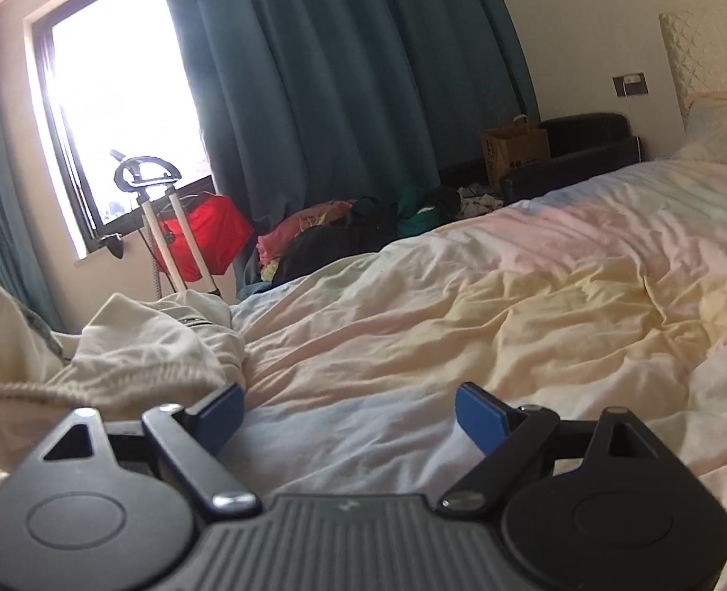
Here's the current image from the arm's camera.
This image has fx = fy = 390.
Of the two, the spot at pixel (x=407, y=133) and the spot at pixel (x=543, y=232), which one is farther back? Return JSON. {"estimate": "spot at pixel (x=407, y=133)"}
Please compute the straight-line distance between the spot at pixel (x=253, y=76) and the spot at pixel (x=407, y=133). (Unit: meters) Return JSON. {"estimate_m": 0.74}
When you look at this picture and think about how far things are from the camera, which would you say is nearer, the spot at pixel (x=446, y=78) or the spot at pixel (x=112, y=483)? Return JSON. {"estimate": "spot at pixel (x=112, y=483)"}
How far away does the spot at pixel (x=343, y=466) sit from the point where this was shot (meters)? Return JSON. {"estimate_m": 0.28}
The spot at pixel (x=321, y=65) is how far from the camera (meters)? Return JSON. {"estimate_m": 1.53}
